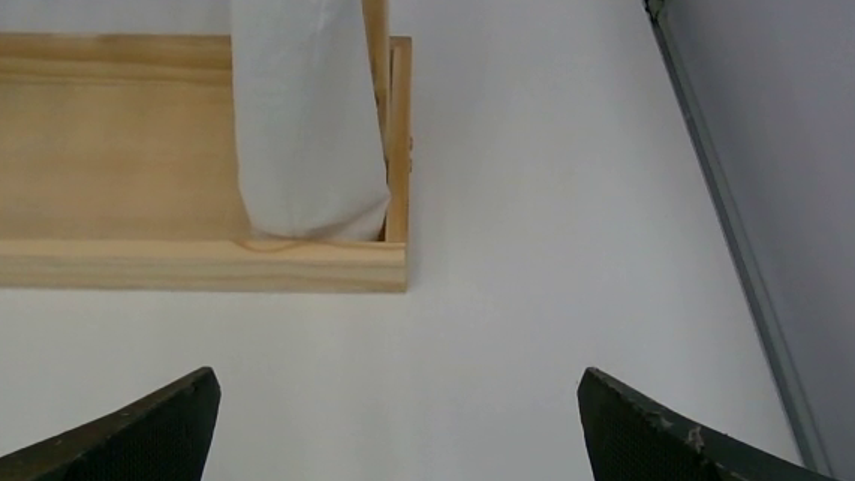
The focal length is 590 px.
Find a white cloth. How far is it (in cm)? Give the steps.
Position in the image: (306, 111)
Edges: (236, 86), (372, 85)
Apparent size = √((372 − 236)² + (86 − 85)²) = 136 px
Actual size ≈ 7.0 cm
Depth = focal length × actual size ÷ apparent size = 590 × 7.0 ÷ 136 = 30.4 cm
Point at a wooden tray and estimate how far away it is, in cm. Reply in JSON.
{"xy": [86, 161], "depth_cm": 52.1}
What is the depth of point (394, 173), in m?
0.46
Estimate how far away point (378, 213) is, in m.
0.43
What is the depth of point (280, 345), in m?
0.45
